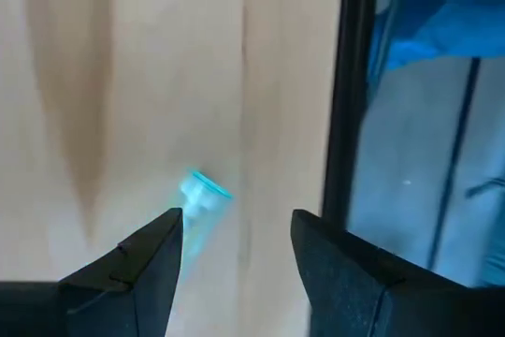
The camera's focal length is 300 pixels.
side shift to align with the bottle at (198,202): 0.7in to the left
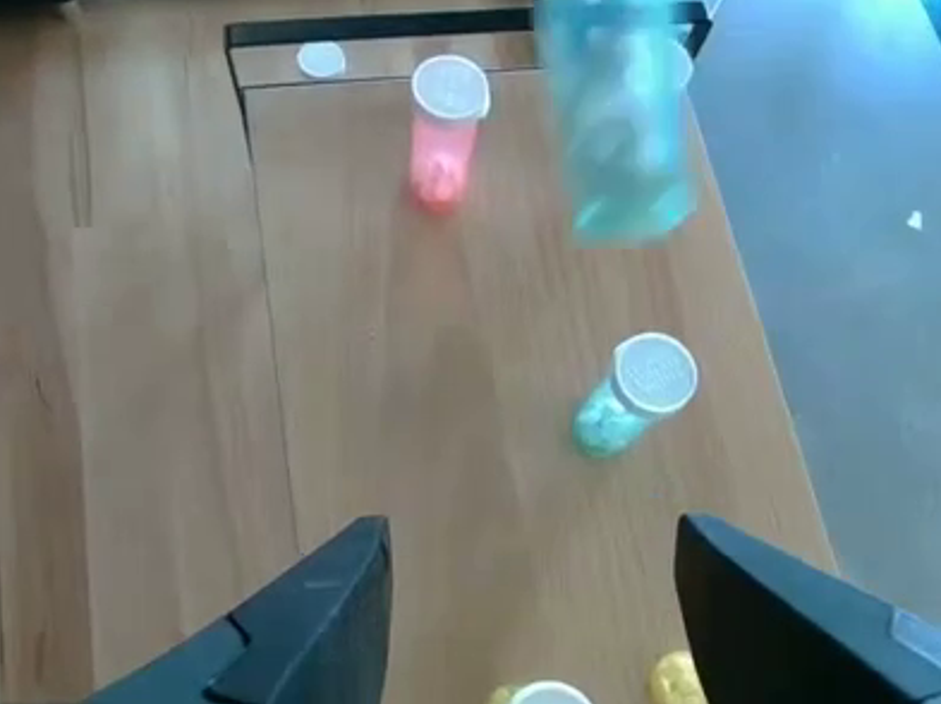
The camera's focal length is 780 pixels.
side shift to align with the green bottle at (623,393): 1.4in to the right
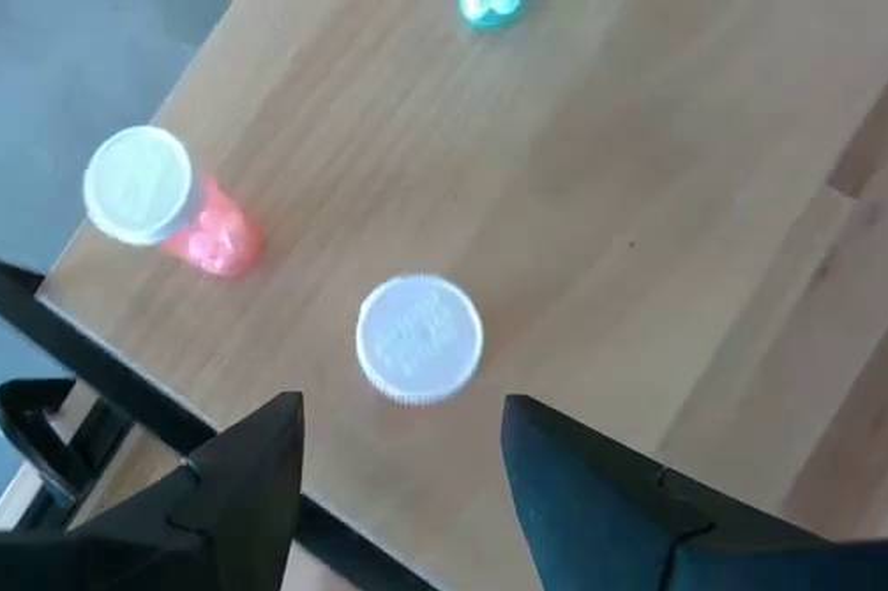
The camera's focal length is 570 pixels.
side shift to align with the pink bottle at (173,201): 2.1in to the left
